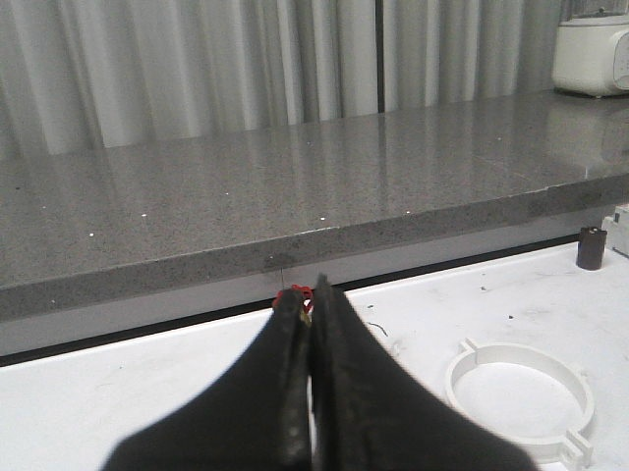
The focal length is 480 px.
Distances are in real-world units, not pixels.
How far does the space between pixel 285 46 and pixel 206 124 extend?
252 millimetres

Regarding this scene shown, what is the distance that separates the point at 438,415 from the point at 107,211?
72.2cm

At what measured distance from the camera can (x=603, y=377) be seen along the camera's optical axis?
0.460 meters

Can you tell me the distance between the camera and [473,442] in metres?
0.061

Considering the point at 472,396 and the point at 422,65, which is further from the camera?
the point at 422,65

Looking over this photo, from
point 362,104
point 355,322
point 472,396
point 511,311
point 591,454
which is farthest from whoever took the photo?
point 362,104

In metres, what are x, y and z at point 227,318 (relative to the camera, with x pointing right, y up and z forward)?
(-0.109, -0.130, 0.599)

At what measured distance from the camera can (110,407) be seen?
18.65 inches

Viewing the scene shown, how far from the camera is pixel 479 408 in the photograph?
43.7 centimetres

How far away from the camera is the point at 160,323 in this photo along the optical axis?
59.2 cm

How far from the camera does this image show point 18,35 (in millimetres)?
959

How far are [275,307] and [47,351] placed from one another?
56.0 cm

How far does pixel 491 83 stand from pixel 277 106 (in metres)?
0.595

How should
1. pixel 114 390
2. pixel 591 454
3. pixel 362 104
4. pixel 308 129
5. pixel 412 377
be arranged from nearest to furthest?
1. pixel 412 377
2. pixel 591 454
3. pixel 114 390
4. pixel 308 129
5. pixel 362 104

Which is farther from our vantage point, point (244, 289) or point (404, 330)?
point (244, 289)

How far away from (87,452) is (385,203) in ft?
1.426

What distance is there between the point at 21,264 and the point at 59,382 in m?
0.149

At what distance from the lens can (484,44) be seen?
1260 mm

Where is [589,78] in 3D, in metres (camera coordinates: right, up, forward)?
(0.646, 0.319, 1.148)

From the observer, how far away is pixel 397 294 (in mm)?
618

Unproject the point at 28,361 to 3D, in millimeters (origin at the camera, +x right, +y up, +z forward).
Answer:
(-324, -168, 550)

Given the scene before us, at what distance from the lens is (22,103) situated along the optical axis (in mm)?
1019

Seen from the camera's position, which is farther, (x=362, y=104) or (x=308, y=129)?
(x=362, y=104)
